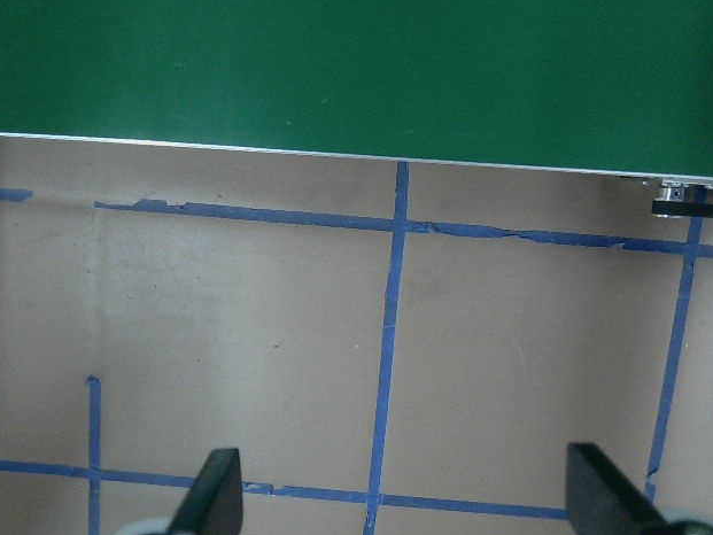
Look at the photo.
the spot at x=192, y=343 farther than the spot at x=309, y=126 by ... 10.6 cm.
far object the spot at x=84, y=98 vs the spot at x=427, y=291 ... The spot at x=427, y=291.
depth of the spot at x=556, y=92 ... 34.9 cm.
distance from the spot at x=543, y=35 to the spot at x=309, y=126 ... 16.4 cm.
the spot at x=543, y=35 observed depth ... 34.6 cm.
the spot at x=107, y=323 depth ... 46.1 cm.
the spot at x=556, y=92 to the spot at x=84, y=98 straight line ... 31.4 cm.
